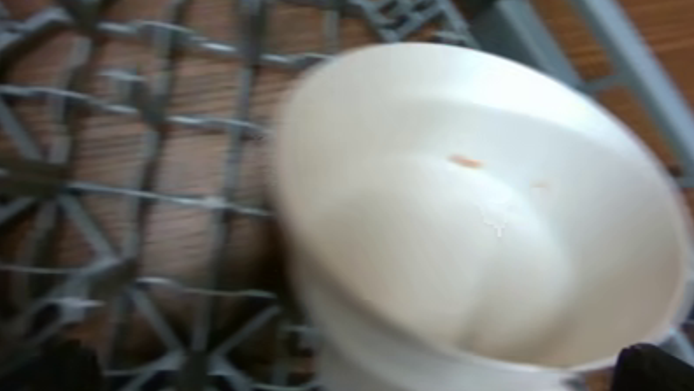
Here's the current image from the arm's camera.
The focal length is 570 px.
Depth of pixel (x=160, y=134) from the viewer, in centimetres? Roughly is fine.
About 28 cm.
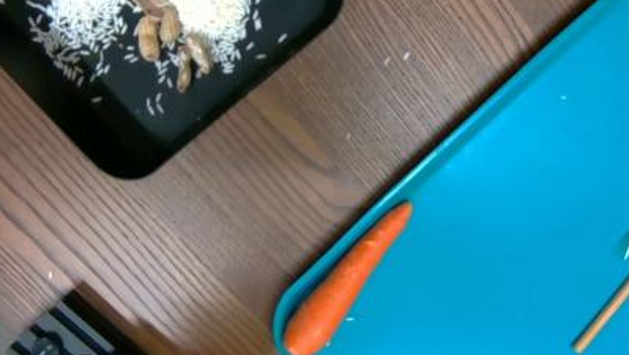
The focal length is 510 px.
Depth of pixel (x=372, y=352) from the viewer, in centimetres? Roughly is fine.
About 39 cm.
